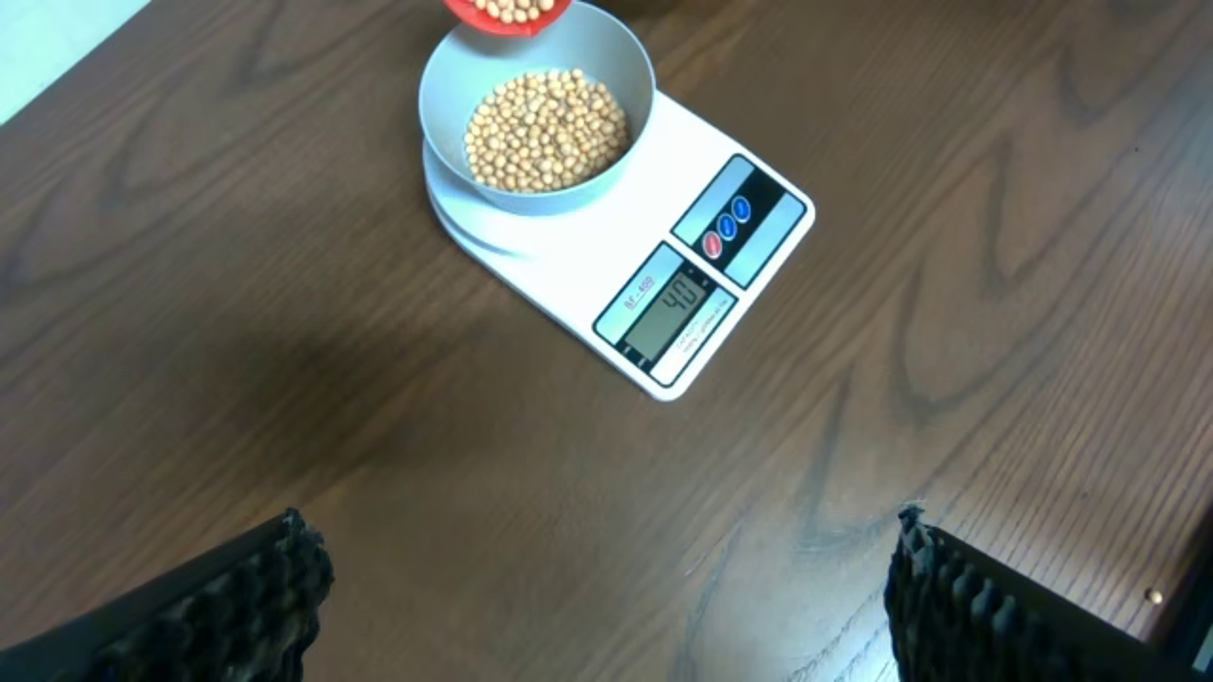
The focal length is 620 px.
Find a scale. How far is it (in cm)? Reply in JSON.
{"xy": [647, 268], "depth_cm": 34.7}
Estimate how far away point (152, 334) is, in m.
0.363
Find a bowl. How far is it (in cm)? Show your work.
Pixel: (588, 44)
Endpoints: (425, 136), (654, 90)
Apparent size = √((654 - 425)² + (136 - 90)²) = 234 px
Physical size ≈ 11.8 cm
Depth = focal length · physical size / apparent size = 620 · 11.8 / 234 = 31.3 cm
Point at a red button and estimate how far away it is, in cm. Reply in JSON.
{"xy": [713, 247], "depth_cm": 35.3}
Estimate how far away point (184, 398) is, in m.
0.352
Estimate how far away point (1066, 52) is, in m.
0.408
